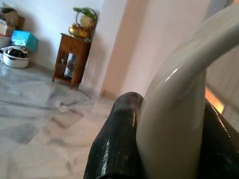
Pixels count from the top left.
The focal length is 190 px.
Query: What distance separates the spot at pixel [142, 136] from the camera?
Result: The estimated depth of the spot at pixel [142, 136] from the camera is 0.058 meters.
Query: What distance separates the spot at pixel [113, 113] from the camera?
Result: The estimated depth of the spot at pixel [113, 113] from the camera is 0.071 meters.
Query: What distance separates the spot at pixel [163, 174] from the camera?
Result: The estimated depth of the spot at pixel [163, 174] from the camera is 0.058 meters.
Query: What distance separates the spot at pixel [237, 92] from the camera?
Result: The estimated depth of the spot at pixel [237, 92] from the camera is 0.834 meters.
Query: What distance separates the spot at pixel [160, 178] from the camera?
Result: The estimated depth of the spot at pixel [160, 178] from the camera is 0.058 meters.
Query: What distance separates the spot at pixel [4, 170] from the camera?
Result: The estimated depth of the spot at pixel [4, 170] from the camera is 0.996 meters.
